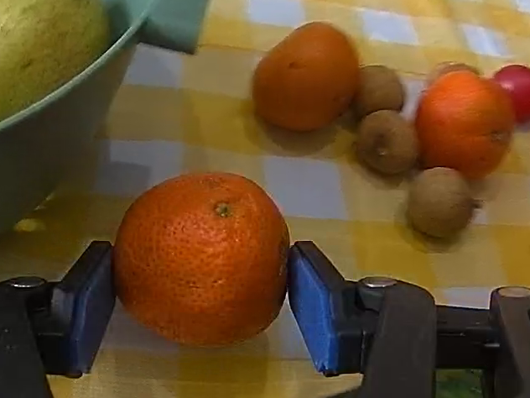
In the wrist camera's frame, what's the left/right, up/down and forward/back translation from the yellow-green fruit at pixel (17, 29) to the orange at pixel (203, 245)?
A: 6 centimeters left; 5 centimeters up; 4 centimeters back B: 6 centimeters left; 5 centimeters down; 4 centimeters back C: 6 centimeters right; 5 centimeters down; 4 centimeters back D: 6 centimeters right; 5 centimeters up; 4 centimeters back
Answer:
C: 6 centimeters right; 5 centimeters down; 4 centimeters back
Quick one: the orange at pixel (203, 245) wider than 8 centimeters?
A: Yes B: No
Answer:
B: No
